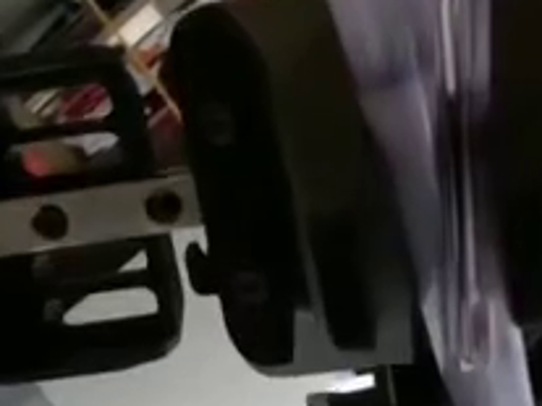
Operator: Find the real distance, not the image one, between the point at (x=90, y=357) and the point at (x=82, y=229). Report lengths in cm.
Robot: 2.3 cm.
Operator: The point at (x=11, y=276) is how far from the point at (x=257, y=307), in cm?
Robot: 5.4 cm.
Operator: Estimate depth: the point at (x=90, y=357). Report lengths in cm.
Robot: 16.1 cm.
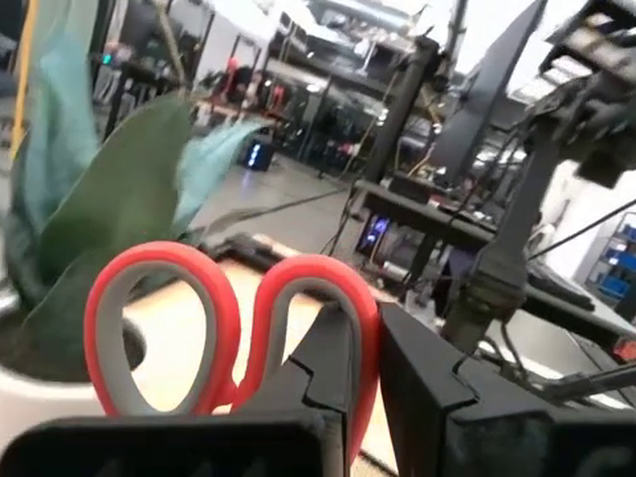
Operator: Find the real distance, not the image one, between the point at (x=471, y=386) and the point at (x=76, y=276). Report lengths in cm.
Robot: 18.7 cm.
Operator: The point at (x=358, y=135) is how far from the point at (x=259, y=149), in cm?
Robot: 137.8 cm.
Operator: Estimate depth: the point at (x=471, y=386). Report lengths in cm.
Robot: 6.3 cm.
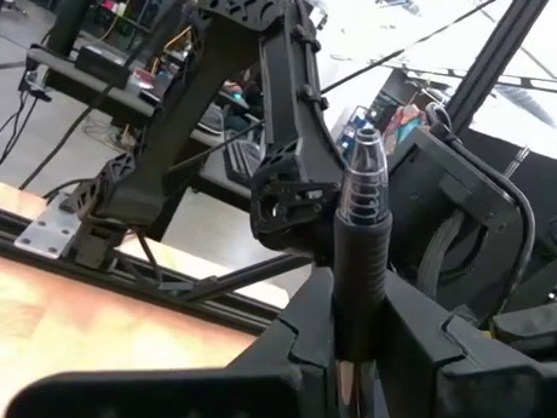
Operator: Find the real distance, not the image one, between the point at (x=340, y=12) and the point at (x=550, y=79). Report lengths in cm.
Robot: 225.4 cm.
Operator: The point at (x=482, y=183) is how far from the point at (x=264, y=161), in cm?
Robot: 15.5 cm.
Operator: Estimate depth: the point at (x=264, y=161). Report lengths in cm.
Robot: 29.6 cm.
